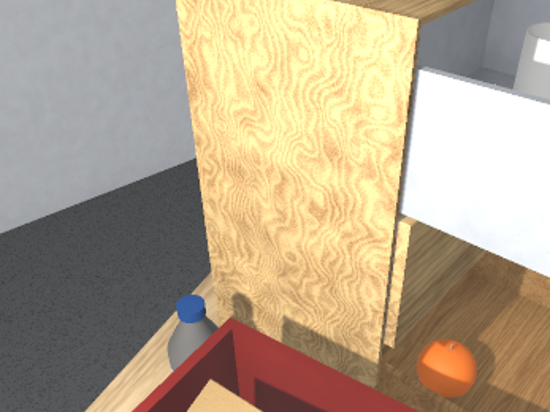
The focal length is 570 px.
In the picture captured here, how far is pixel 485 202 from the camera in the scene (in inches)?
16.86

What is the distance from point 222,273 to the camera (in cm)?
73.4

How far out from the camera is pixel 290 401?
1.792 feet

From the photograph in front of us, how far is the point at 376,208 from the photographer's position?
19.51 inches

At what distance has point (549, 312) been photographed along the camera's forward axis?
2.734ft

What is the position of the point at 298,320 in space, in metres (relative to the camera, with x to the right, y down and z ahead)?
(0.028, 0.135, 0.660)

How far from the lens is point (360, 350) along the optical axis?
1.976 ft

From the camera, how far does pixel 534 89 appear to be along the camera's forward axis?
58.8cm

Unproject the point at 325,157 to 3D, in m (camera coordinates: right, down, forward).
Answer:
(0.046, -0.043, 0.512)

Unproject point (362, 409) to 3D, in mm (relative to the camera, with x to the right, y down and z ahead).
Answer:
(76, 177, 484)

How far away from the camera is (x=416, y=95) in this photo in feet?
1.416

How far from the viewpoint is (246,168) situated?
0.601 meters
